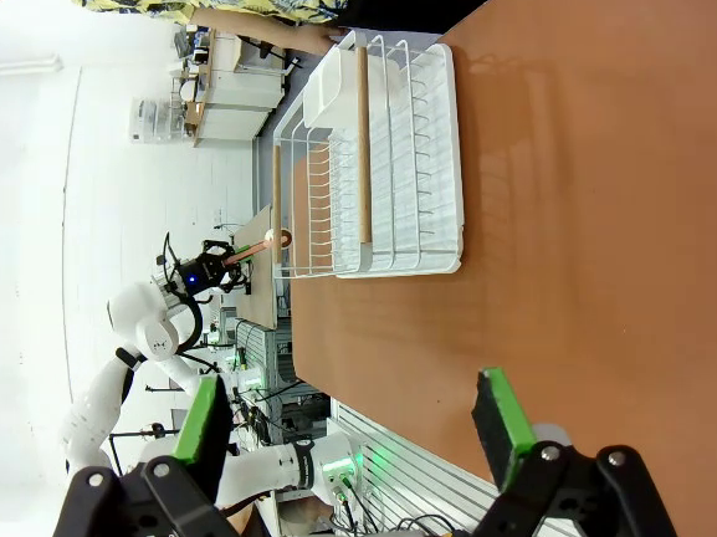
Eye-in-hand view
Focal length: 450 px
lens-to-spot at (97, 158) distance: 359 centimeters
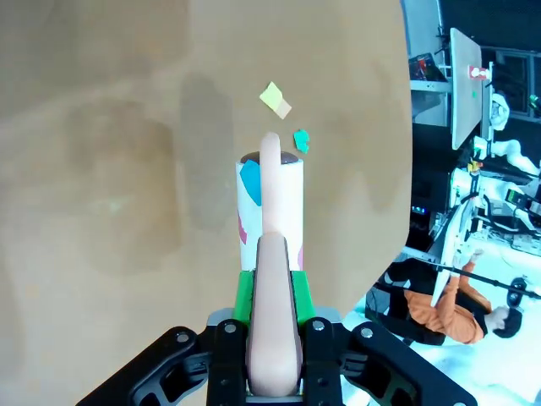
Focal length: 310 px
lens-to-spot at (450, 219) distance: 150 centimeters
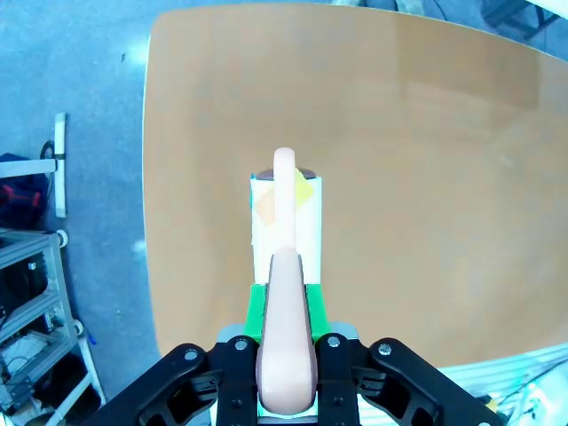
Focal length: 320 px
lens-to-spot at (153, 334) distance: 142 centimeters
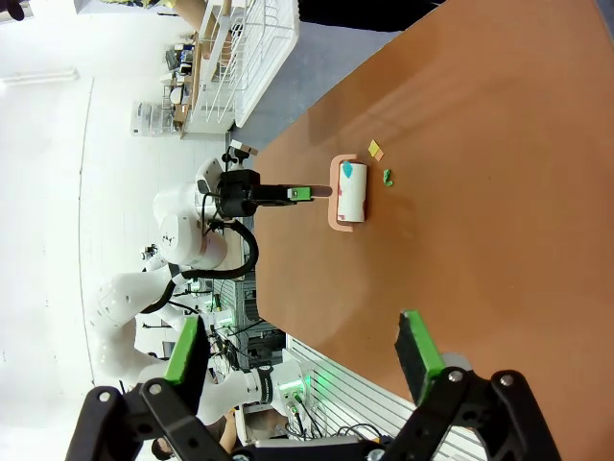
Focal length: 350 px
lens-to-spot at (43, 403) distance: 289 centimeters
